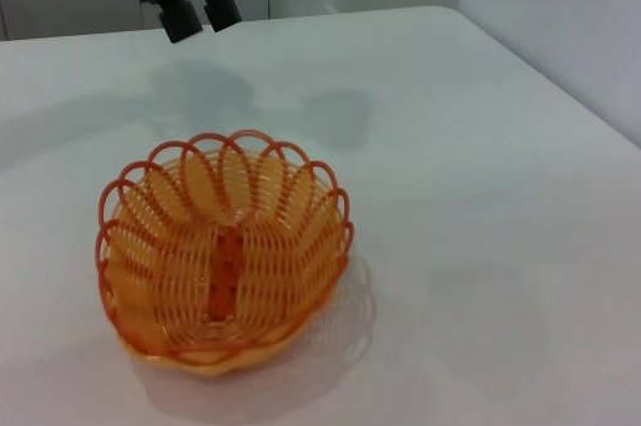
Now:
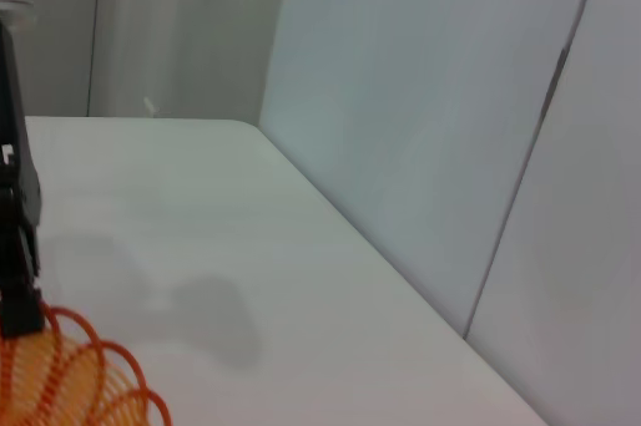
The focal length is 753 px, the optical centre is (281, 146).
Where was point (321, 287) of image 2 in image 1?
[553, 169]
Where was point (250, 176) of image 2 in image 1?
[457, 61]
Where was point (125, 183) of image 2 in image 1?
[330, 78]
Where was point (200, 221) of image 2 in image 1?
[412, 109]
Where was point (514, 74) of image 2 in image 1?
out of view
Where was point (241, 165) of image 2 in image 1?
[446, 50]
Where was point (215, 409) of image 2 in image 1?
[456, 293]
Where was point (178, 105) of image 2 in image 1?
[362, 4]
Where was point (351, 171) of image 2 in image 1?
[575, 44]
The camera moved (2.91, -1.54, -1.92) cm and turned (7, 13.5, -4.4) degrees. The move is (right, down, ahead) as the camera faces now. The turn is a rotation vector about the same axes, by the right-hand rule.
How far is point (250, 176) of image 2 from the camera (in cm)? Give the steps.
In image 1: (457, 61)
Lens distortion: small
Without the rotation = (457, 61) rotated by (-7, -13.5, 4.4) degrees = (278, 161)
Disparity in x = 278 - 250 = 28 px
Pixels from centre = 278 - 281 = -3 px
Depth = (focal length * move right - pixels from centre * move ahead) / disparity = (753 * 2.91 - (-3) * (-1.92)) / 28 = (2191.23 - 5.76) / 28 = 2185.47 / 28 = 78.1 cm
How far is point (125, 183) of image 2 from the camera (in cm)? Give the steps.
In image 1: (330, 78)
Lens distortion: small
Without the rotation = (330, 78) rotated by (-7, -13.5, 4.4) degrees = (153, 167)
Disparity in x = 153 - 125 = 28 px
Pixels from centre = 153 - 281 = -128 px
Depth = (focal length * move right - pixels from centre * move ahead) / disparity = (753 * 2.91 - (-128) * (-1.92)) / 28 = (2191.23 - 245.76) / 28 = 1945.47 / 28 = 69.5 cm
